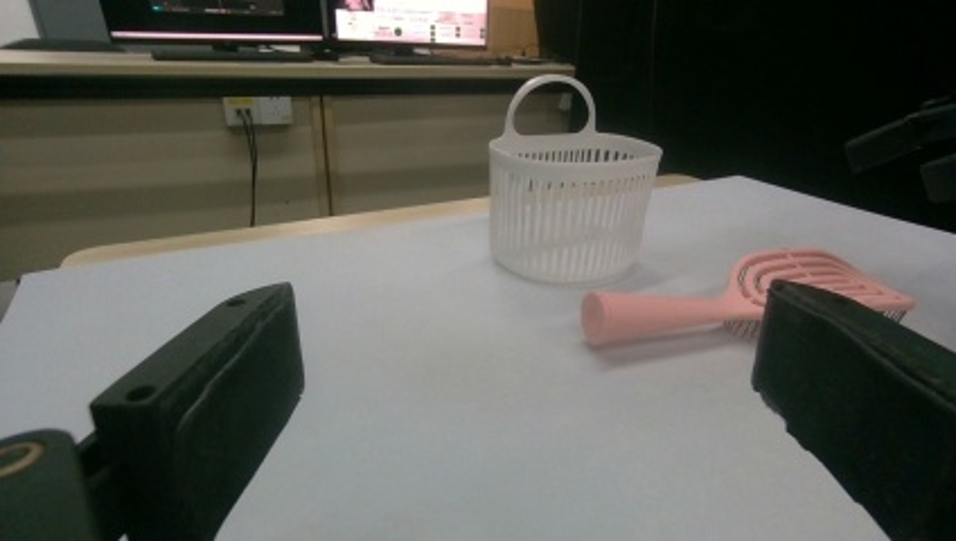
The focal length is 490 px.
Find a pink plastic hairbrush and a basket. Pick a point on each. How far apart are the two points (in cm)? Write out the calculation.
Pink plastic hairbrush: pixel (623, 316), depth ~ 27.4 cm
Basket: pixel (571, 179), depth ~ 32.4 cm
Gap across the image ~ 8.8 cm
Depth gap = 32.4 - 27.4 = 5.0 cm
Straight-line distance = sqrt(gap across the image**2 + depth gap**2) = sqrt(8.8**2 + 5.0**2) = 10.1 cm
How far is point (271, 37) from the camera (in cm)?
157.3
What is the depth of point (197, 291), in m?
0.334
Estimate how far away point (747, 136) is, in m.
1.200
